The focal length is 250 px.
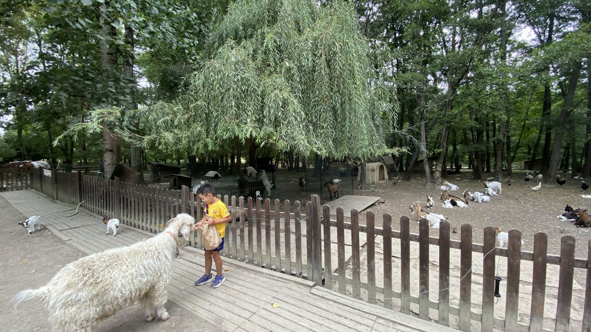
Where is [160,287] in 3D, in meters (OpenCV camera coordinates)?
(-1.52, 1.37, 2.78)

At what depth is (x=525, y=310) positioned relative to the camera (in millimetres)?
3127

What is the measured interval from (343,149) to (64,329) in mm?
6181

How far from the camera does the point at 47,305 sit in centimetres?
217

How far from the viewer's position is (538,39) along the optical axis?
57.0 ft

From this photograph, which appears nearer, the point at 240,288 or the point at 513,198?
the point at 240,288

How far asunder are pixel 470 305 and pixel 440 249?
58 centimetres

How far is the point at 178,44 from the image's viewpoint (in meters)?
8.30

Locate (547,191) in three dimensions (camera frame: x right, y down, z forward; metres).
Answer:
(13.29, 1.33, 13.01)

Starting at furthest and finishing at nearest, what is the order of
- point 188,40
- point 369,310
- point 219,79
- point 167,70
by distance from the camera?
point 167,70, point 188,40, point 219,79, point 369,310

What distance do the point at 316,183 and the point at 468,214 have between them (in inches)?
254

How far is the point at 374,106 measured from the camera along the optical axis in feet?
28.3

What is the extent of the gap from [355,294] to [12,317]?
4141mm

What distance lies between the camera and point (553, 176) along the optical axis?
1528 cm

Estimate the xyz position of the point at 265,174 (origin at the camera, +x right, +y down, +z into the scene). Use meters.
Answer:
(-1.28, 0.37, 10.59)

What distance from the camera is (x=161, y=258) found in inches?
111

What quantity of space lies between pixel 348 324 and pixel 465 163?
51.4 meters

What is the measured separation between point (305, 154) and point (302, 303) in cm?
364

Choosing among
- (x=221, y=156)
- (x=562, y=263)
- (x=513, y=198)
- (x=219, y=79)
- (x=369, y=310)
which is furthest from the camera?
(x=221, y=156)

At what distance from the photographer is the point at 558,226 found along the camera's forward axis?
7242 mm

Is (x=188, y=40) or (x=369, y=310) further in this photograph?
(x=188, y=40)

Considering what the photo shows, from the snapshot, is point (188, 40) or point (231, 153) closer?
point (188, 40)

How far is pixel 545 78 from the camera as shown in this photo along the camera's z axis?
12.0m
